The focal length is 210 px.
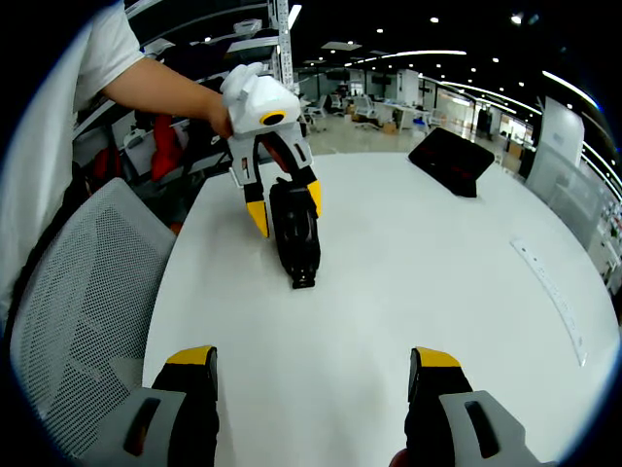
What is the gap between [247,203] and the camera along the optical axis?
23.4 cm

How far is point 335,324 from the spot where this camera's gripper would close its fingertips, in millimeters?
64

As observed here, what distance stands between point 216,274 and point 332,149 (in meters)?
2.736

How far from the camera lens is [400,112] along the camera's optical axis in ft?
11.195

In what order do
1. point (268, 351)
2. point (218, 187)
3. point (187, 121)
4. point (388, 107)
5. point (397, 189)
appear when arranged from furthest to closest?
point (388, 107) > point (187, 121) > point (218, 187) > point (397, 189) > point (268, 351)

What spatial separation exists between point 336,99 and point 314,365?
571.2cm

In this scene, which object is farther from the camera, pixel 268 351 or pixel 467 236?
pixel 467 236

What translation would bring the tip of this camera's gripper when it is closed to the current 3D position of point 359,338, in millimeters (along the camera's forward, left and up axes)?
(49, -38, -22)

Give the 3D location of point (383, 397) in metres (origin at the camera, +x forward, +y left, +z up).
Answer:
(0.130, -0.058, -0.124)

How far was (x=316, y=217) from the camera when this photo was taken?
0.705ft

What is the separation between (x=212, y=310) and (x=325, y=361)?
0.130 metres

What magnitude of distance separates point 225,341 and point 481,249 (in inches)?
14.40

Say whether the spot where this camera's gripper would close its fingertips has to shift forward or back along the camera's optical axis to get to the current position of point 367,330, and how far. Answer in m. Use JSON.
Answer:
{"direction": "forward", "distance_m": 0.054}

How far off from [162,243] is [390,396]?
0.376m

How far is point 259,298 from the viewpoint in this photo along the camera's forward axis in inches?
8.31

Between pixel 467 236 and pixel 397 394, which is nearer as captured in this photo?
pixel 397 394

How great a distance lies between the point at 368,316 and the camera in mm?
189

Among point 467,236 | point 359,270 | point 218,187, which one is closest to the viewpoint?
point 359,270

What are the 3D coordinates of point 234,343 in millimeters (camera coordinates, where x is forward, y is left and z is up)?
(172, 75, -92)

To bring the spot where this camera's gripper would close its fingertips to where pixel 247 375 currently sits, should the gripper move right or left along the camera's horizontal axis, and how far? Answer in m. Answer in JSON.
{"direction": "left", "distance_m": 0.062}

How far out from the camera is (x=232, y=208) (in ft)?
1.158

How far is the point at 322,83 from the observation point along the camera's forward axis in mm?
4208

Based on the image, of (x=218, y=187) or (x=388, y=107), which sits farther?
(x=388, y=107)

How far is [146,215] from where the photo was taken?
257mm

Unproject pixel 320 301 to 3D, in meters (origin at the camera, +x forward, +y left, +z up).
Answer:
(0.206, -0.007, -0.055)

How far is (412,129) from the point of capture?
140.66 inches

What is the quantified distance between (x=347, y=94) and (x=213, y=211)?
5.706m
